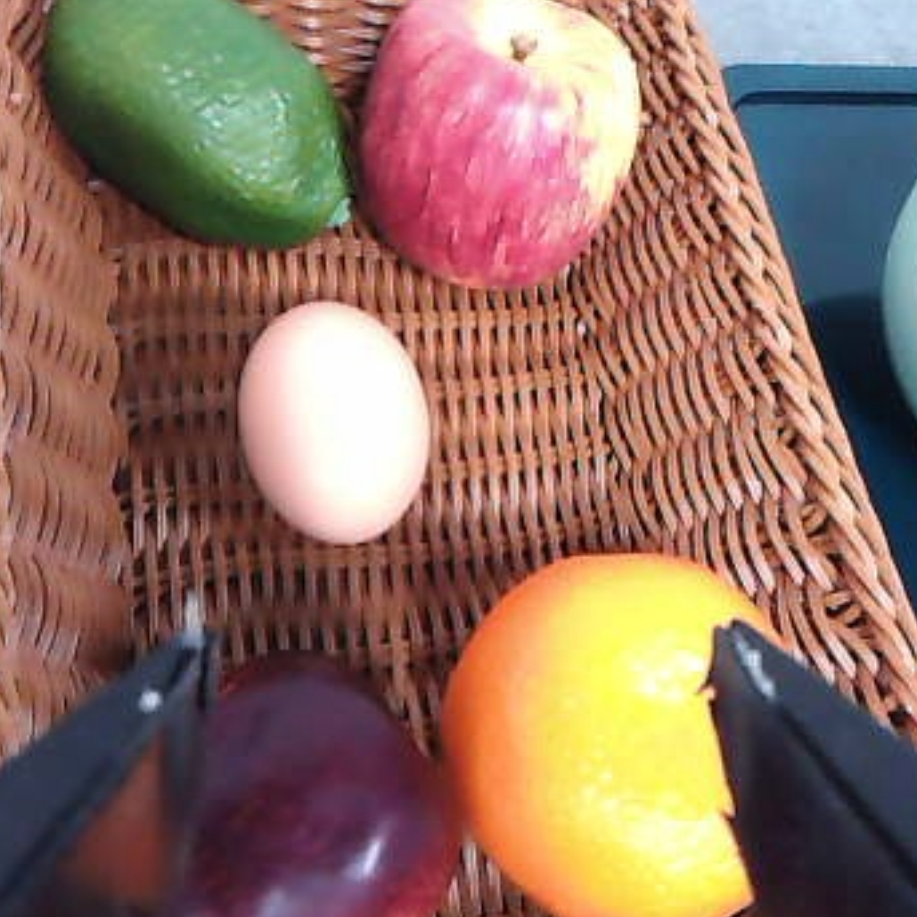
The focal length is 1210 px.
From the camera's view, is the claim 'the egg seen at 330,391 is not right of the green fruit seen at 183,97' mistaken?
yes
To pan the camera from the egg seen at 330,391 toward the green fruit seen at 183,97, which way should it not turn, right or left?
right
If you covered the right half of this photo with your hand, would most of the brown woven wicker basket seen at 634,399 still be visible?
no
